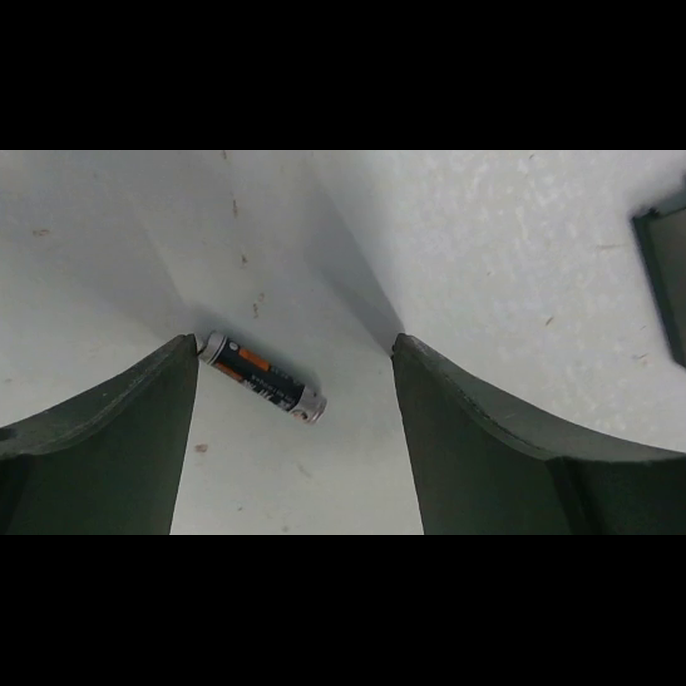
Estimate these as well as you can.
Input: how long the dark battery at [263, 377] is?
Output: 0.047 m
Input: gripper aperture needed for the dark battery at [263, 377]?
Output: 0.011 m
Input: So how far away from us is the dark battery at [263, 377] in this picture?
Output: 0.151 m
